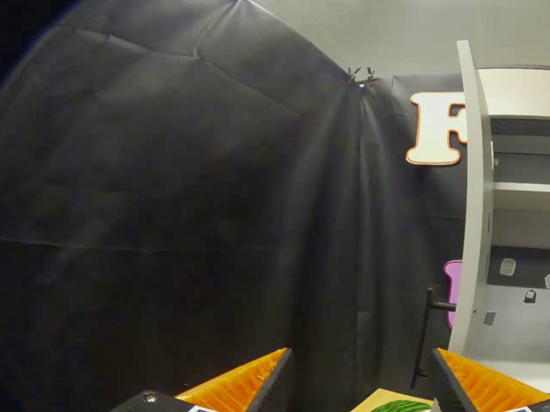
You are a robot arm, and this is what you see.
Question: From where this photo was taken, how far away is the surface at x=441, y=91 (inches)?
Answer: The z-distance from the camera to the surface at x=441, y=91 is 30.3 inches.

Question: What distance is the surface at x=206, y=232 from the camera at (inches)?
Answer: The surface at x=206, y=232 has a depth from the camera of 18.3 inches.

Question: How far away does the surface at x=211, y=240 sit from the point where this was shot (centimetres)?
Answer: In this image, the depth of the surface at x=211, y=240 is roughly 47.1 centimetres.

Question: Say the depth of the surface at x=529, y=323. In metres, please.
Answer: Along the camera's viewing axis, the surface at x=529, y=323 is 0.381 metres out.

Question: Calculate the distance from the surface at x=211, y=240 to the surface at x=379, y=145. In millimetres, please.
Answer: The estimated distance from the surface at x=379, y=145 to the surface at x=211, y=240 is 706 millimetres.

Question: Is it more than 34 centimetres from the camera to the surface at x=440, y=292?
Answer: yep

